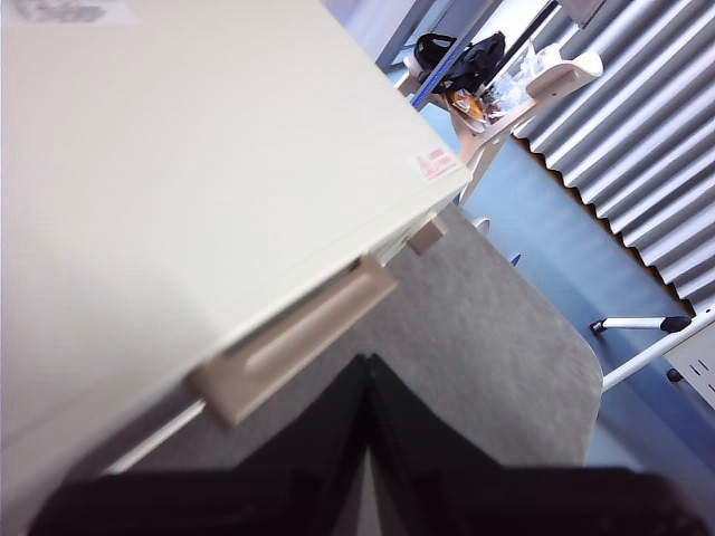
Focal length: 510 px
Q: Estimate the camera's range to the beige handle.
A: The depth is 235 mm.
Q: What side-to-side motion aligns the claw with the beige handle?
A: It comes to 33 mm to the left.
